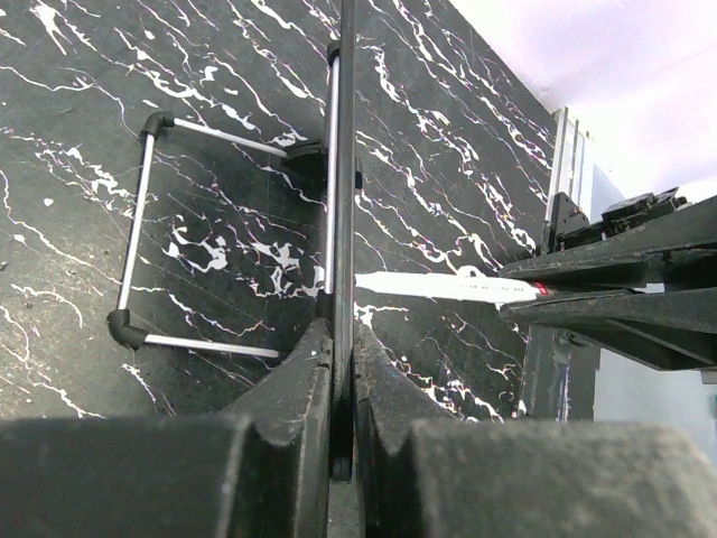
The spot at pixel (392,212) further away than the spot at pixel (19,305)? yep
Can you measure the spot at pixel (268,407) to the spot at pixel (417,24)? Report lengths in centimetres. ~59.9cm
Depth reading at the spot at pixel (576,372)? Report lengths in centimetres. ~54.8cm
How far does the camera sit from the spot at pixel (268,407)? Report lengths in centimetres. ~7.9cm
